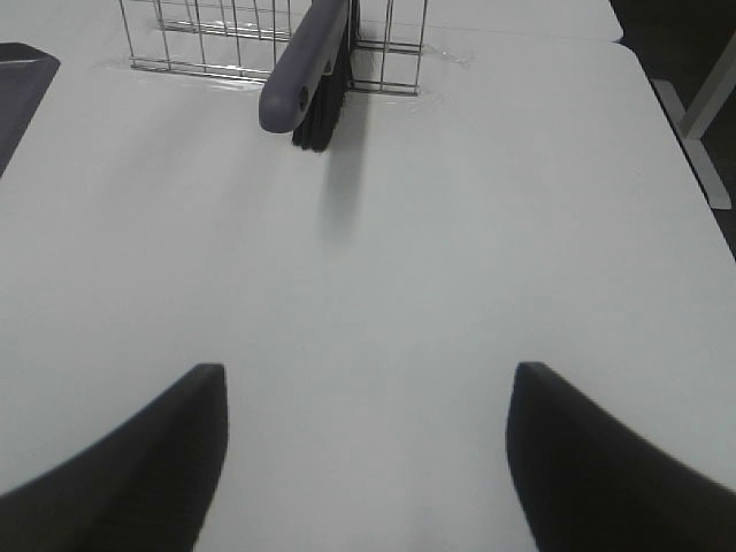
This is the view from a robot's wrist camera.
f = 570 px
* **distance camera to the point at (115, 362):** 38.0 cm
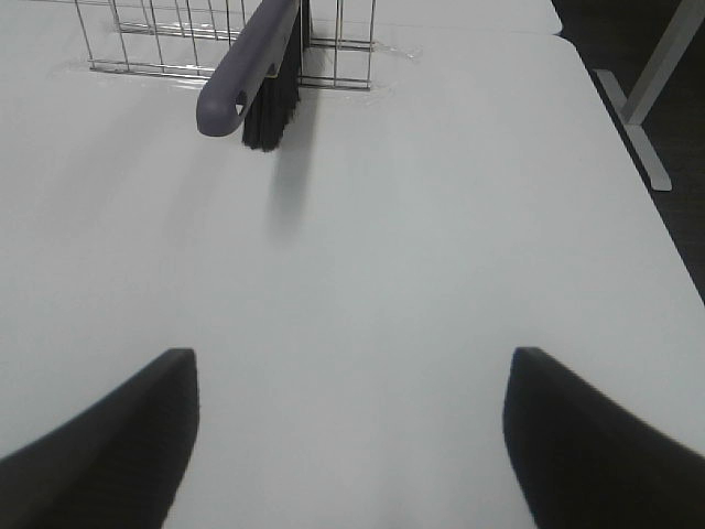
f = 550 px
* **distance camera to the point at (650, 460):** 7.7 cm
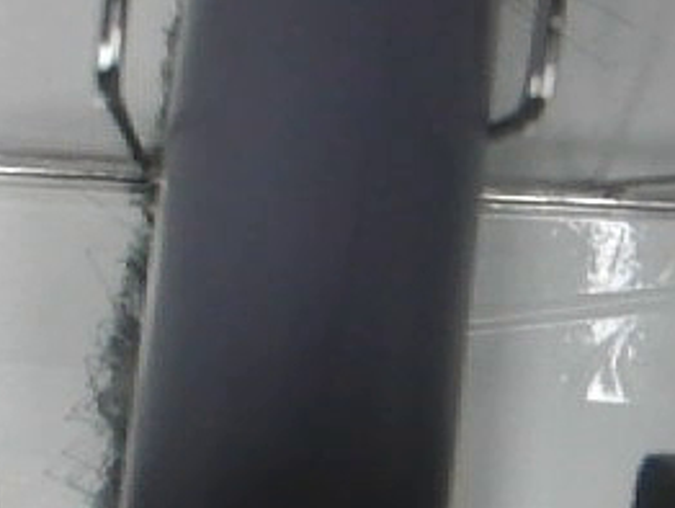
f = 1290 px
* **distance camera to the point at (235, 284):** 11.2 cm
